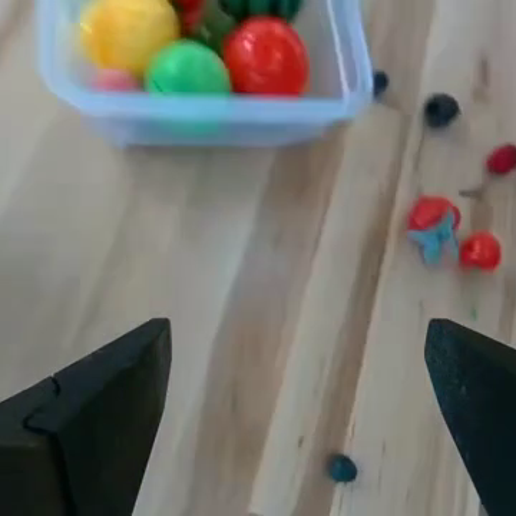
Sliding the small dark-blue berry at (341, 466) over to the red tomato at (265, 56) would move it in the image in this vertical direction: up.
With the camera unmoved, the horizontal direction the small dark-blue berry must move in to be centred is left.
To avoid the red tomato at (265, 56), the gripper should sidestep right.
